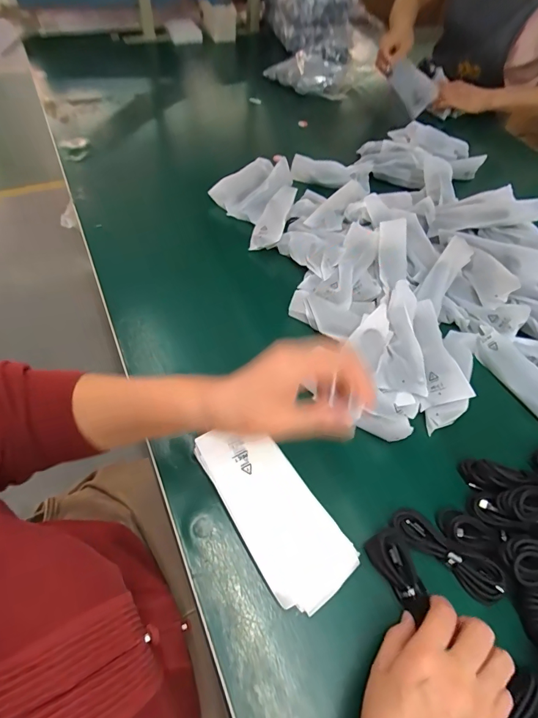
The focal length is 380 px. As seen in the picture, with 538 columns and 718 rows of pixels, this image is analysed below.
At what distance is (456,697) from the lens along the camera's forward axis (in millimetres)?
264

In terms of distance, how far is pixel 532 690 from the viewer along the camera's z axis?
30.4 cm

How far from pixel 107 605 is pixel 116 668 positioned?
3.1 centimetres

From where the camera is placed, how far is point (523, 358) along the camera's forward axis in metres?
0.497

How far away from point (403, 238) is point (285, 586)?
472 mm

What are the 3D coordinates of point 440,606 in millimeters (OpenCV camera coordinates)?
(140, 202, 310)

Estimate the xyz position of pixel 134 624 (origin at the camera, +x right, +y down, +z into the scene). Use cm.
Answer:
(-8.2, 16.1, 23.1)

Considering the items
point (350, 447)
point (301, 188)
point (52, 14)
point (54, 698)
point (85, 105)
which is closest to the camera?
point (54, 698)

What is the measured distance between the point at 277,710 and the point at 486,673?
165 mm

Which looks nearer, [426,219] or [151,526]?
[151,526]

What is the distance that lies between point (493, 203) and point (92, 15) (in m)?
1.282

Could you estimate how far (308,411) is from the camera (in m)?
0.280

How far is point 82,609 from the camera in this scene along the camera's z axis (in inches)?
8.33

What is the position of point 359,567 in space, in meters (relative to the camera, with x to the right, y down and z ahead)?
(0.088, 0.202, 0.367)

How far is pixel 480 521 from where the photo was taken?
38.7 centimetres

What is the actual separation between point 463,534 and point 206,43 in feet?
4.323

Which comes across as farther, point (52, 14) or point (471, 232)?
point (52, 14)

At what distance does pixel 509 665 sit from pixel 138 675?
267 millimetres

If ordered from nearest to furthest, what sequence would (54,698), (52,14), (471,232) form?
(54,698), (471,232), (52,14)

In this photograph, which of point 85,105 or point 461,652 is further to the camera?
point 85,105

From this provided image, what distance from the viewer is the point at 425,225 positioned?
0.618 m

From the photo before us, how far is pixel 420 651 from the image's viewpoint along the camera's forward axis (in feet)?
0.919

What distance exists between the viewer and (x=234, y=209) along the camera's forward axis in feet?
2.170
